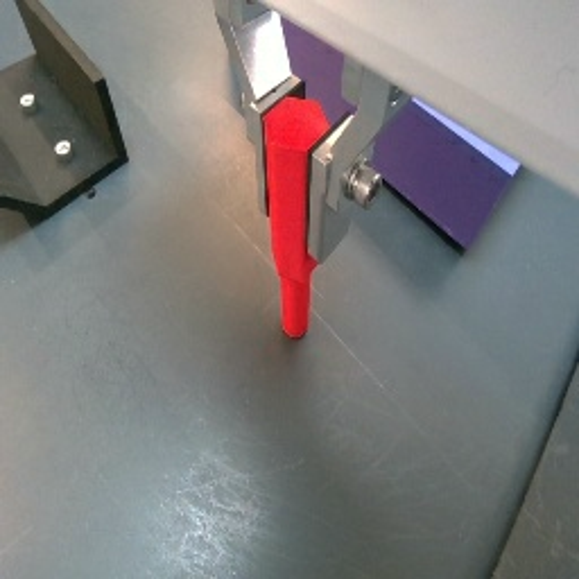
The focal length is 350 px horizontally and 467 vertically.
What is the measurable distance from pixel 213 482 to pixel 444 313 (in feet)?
0.482

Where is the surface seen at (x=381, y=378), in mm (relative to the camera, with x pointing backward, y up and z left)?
(-190, -36, -53)

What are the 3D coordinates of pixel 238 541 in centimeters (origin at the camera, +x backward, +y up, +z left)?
(-15.5, -8.4, 2.0)

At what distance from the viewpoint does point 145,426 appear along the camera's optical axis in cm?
17.3

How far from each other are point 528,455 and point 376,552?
8.9cm

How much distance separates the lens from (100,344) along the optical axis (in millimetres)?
188

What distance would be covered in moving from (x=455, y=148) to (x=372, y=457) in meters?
0.135

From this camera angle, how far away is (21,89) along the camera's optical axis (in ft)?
0.848

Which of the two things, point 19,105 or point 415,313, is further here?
point 19,105

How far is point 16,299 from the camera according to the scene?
196 millimetres

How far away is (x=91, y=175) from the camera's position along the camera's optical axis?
22.8 centimetres

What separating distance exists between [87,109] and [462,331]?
0.861ft

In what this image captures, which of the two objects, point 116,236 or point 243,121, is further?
point 243,121

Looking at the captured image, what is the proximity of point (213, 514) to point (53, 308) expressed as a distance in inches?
4.89

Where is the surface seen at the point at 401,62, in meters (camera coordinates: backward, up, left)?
(-0.070, 0.034, -0.024)

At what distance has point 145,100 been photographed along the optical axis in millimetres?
271

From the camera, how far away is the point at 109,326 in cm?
19.3

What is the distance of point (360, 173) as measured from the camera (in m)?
0.112

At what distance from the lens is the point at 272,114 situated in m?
0.124

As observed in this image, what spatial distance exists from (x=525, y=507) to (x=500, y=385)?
4.9cm

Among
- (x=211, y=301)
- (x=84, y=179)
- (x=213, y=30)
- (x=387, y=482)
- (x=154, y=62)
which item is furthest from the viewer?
(x=213, y=30)

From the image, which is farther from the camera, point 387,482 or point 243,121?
point 243,121

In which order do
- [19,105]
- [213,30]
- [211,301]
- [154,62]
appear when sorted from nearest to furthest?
[211,301] < [19,105] < [154,62] < [213,30]
